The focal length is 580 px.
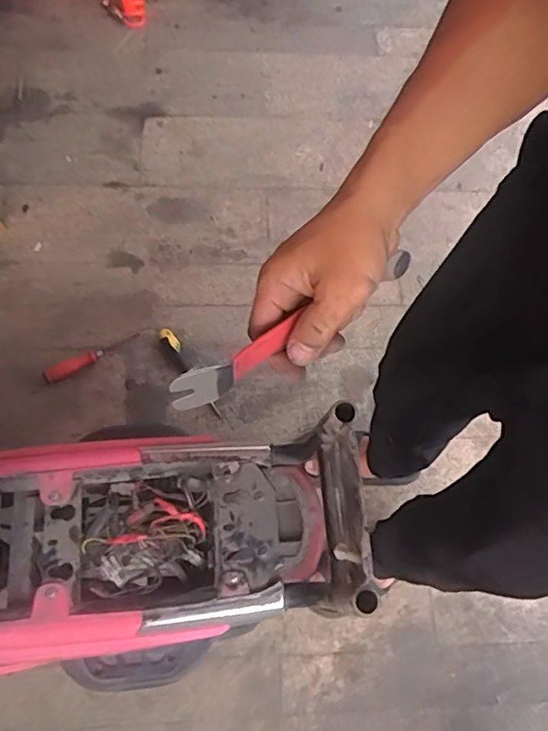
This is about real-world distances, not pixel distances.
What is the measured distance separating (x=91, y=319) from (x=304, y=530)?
0.77 m

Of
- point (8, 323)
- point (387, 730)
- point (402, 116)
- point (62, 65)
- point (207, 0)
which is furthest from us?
point (207, 0)

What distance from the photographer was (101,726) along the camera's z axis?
1.00 meters

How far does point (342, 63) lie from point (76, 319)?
896mm

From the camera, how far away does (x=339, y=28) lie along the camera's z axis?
1.44 metres

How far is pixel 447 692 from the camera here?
41.55 inches

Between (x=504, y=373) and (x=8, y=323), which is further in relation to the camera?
(x=8, y=323)

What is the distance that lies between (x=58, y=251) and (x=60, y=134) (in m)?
0.28

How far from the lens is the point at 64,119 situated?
1.28 metres

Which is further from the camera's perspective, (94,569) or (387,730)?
(387,730)

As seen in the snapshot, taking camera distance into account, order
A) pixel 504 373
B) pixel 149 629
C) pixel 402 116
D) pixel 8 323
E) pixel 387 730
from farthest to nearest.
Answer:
1. pixel 8 323
2. pixel 387 730
3. pixel 149 629
4. pixel 504 373
5. pixel 402 116

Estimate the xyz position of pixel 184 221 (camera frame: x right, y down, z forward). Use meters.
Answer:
(-0.195, -0.316, 1.261)

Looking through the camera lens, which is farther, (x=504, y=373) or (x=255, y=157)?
(x=255, y=157)

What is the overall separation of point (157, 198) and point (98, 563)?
0.88 metres

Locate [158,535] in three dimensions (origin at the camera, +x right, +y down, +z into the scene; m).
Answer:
(-0.116, 0.170, 0.576)

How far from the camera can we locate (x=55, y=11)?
131.6 centimetres

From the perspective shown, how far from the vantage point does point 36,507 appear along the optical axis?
613 mm

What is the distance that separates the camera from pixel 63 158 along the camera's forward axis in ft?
4.07

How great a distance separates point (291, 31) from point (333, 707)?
1.49 meters

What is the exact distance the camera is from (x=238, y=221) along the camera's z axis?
1265mm

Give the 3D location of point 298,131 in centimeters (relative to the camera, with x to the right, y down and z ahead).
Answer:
(5.7, -55.0, 135.4)

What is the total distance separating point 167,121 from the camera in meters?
1.30

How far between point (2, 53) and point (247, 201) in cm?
62.6
